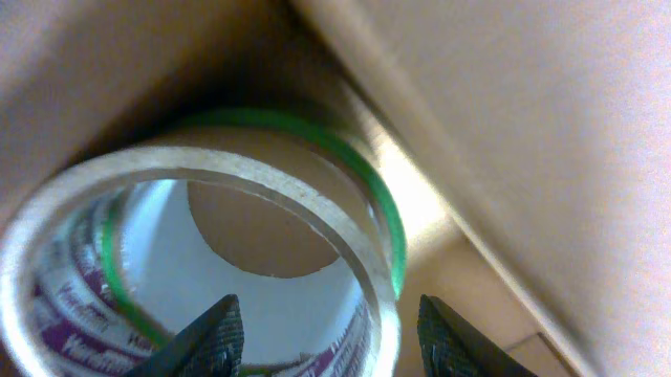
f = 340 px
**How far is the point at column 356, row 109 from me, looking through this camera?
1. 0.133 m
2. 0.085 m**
1. 0.133 m

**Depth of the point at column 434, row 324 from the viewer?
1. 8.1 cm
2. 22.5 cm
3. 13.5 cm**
1. 8.1 cm

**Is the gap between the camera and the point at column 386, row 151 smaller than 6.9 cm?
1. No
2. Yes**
1. No

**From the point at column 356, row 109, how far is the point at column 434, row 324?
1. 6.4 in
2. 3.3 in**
2. 3.3 in

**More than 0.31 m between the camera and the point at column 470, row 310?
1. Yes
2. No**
2. No

